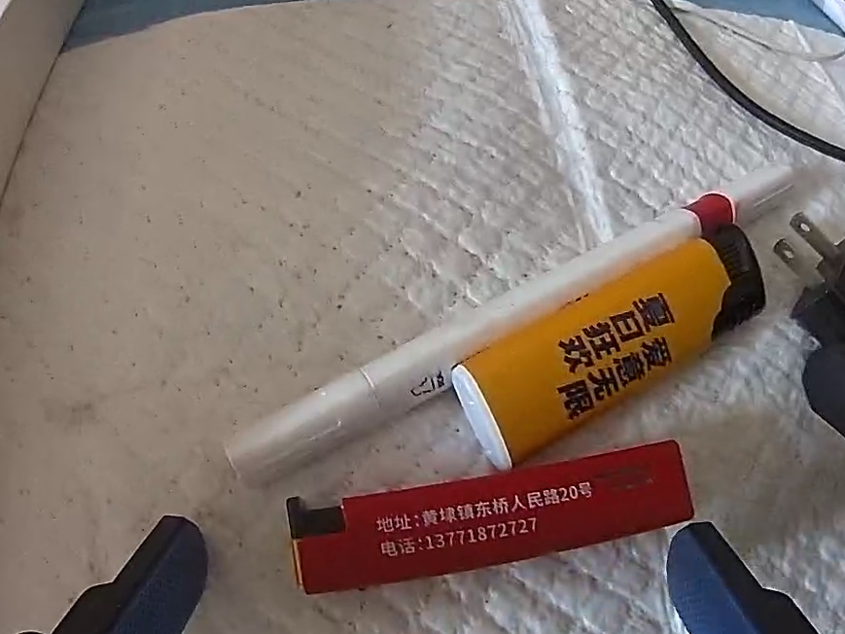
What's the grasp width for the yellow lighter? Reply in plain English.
The span of the yellow lighter from edge to edge is 2.2 cm.
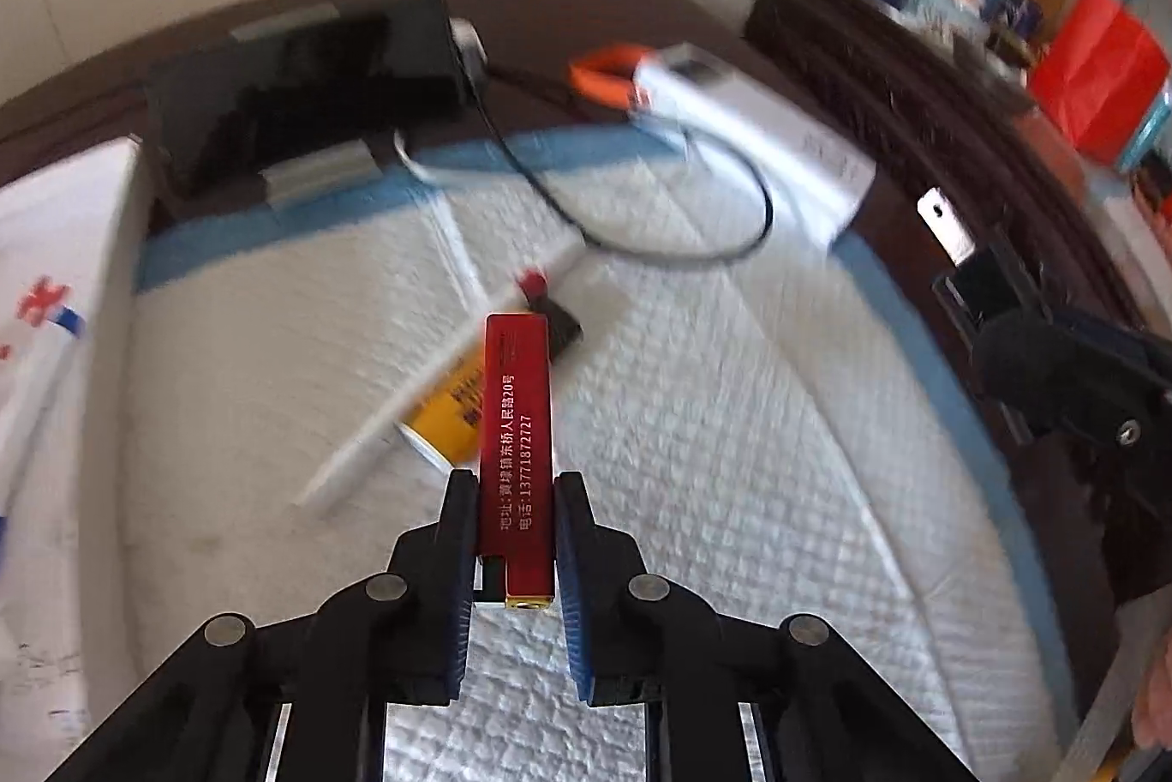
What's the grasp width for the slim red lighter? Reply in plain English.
The span of the slim red lighter from edge to edge is 1.7 cm.
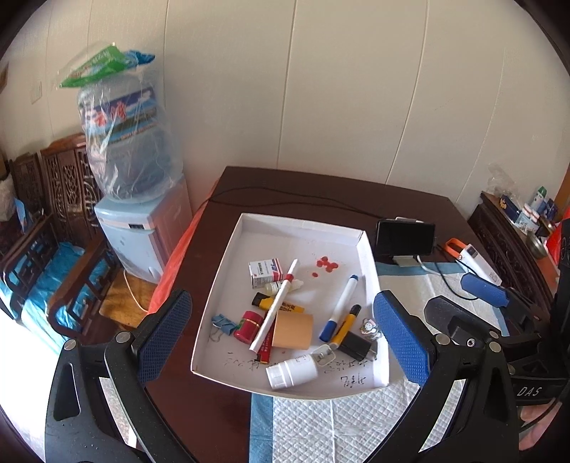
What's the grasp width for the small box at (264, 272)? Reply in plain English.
The span of the small box at (264, 272) from edge to edge is 4.8 cm.
